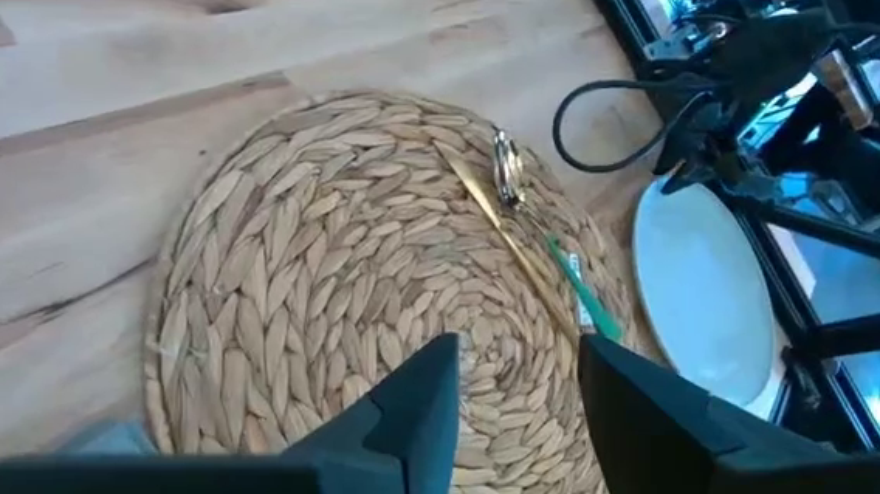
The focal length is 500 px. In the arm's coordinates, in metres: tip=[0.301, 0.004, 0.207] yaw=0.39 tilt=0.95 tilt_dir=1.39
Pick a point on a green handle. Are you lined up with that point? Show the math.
Green handle: at (595, 312)
Where the gripper would land, going straight down: (268, 431)
Error right in the image ~ 0.246 m
Error up in the image ~ 0.111 m
Image right, in the arm's axes = (cos(yaw), sin(yaw)) = (cos(0.39), sin(0.39)) = (0.925, 0.380)
Image up, in the arm's axes = (-sin(yaw), cos(yaw)) = (-0.380, 0.925)
Move = error right * image right + error up * image up = 0.246 * (0.925, 0.380) + 0.111 * (-0.380, 0.925) = (0.185, 0.196) m
Target = tip + move = (0.301, 0.004) + (0.185, 0.196) = (0.486, 0.200) m
Distance to move = sqrt(0.185**2 + 0.196**2) = 0.270 m
Lined up (within 0.02 m)? 0.270 >= 0.02, so no
